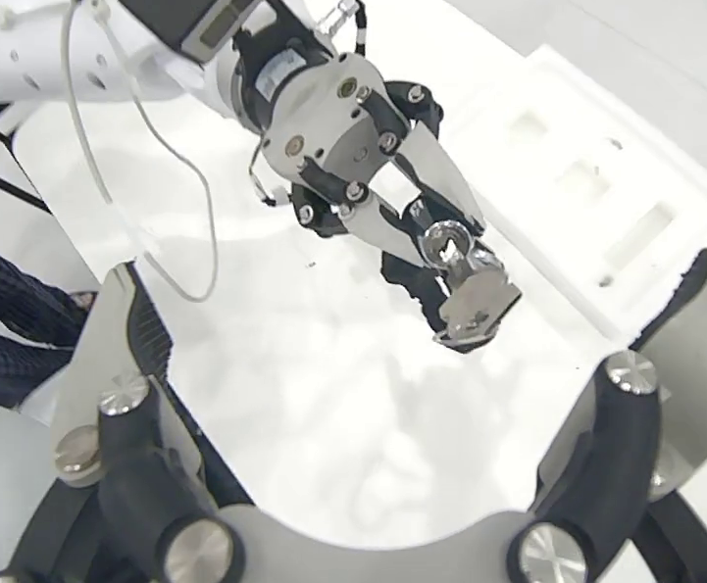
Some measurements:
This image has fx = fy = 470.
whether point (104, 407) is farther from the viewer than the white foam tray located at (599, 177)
no
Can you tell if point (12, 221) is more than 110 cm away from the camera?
yes
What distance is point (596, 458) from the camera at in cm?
7.2 cm
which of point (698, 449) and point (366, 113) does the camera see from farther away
point (366, 113)
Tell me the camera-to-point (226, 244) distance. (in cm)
59.2 cm
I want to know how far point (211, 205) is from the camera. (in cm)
60.0 cm
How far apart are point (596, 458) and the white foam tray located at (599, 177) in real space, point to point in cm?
50.5 cm
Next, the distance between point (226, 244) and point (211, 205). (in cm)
5.6 cm
